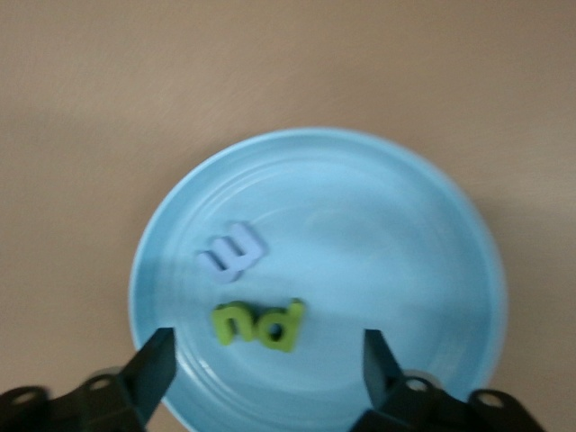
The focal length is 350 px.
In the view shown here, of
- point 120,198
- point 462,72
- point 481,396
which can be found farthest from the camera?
point 120,198

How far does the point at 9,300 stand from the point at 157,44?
189 millimetres

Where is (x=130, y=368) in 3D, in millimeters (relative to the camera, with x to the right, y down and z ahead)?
(-55, 51, 118)

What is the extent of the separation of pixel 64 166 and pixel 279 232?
5.41 inches

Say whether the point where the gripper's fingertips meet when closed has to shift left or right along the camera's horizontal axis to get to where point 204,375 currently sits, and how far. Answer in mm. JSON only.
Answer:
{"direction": "left", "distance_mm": 43}

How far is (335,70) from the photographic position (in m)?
0.194

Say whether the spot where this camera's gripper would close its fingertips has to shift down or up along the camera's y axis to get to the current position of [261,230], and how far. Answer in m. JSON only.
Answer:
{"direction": "up", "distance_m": 0.056}

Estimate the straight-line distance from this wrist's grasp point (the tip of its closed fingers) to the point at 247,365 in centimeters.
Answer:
6.4

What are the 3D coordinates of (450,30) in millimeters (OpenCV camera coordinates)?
(87, -103, 188)

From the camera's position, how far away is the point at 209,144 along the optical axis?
0.669 ft

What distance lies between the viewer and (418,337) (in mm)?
206

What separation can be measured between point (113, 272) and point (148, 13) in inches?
6.08

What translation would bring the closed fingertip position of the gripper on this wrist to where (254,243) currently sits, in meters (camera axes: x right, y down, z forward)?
(-0.011, -0.049, 0.035)

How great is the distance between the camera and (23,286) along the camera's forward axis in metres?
0.224

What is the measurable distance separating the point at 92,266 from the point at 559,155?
285 mm

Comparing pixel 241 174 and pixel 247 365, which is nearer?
pixel 241 174

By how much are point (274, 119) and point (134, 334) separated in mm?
145

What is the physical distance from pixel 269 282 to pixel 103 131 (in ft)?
0.437

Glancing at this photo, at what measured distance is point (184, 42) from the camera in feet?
0.644

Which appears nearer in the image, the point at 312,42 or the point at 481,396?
the point at 481,396

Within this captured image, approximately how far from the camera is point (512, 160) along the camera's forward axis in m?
0.196

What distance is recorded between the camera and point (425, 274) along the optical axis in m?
0.201

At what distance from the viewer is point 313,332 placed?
21.3 centimetres

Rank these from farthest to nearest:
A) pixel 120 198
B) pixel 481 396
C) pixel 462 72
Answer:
pixel 120 198, pixel 462 72, pixel 481 396

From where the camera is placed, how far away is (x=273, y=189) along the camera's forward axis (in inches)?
7.85

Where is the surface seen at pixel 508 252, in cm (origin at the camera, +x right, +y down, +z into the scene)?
(12.8, 1.9, 20.4)
